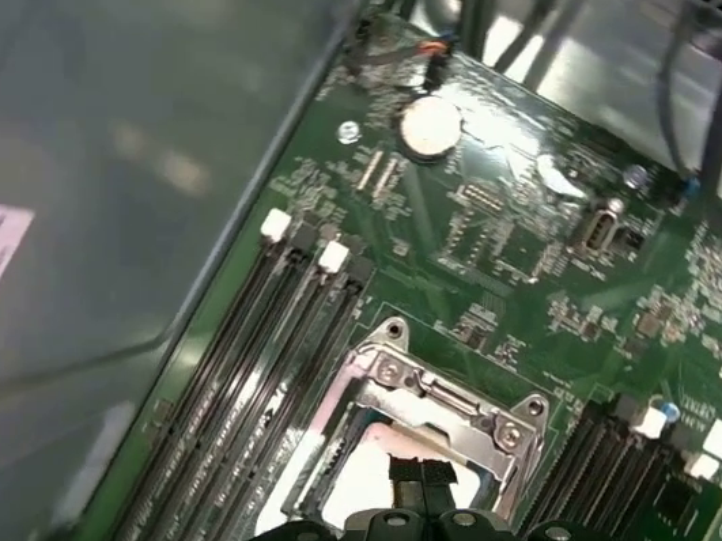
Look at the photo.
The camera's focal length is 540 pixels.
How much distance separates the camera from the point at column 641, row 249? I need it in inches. About 7.3in from the camera.
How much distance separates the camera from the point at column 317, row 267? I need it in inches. About 7.1in from the camera.
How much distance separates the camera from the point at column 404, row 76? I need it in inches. About 7.4in from the camera.
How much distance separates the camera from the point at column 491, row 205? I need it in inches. About 7.4in from the camera.
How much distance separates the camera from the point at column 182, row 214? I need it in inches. About 5.6in from the camera.
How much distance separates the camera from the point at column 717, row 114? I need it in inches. About 5.4in from the camera.
